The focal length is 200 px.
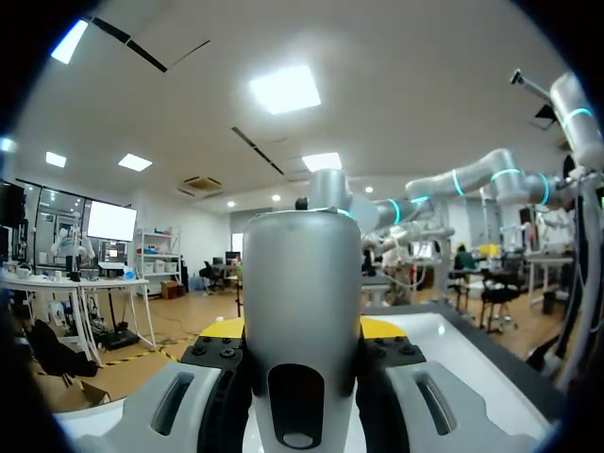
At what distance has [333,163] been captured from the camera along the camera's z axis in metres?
3.416

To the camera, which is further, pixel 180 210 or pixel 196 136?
pixel 180 210

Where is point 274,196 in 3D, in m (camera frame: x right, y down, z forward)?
(-0.820, -0.914, 4.947)

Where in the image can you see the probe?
(303, 320)

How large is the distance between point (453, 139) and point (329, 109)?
203.1cm

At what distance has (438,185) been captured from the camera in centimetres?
62.8

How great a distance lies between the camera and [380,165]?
135.62 inches

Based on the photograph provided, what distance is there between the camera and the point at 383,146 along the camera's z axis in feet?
9.213

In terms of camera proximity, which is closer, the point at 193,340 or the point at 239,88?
the point at 239,88

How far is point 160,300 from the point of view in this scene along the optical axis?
3.127 m

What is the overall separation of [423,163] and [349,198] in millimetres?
3628

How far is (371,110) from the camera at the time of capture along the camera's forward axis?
6.578 feet

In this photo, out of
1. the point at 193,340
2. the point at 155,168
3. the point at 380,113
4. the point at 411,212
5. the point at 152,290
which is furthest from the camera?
the point at 152,290

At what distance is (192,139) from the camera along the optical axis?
2.307 m

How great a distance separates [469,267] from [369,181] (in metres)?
2.848

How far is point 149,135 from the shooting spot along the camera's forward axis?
6.323ft

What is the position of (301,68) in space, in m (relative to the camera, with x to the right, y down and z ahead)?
(-0.046, -1.463, 1.331)

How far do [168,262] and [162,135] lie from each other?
304.9 cm
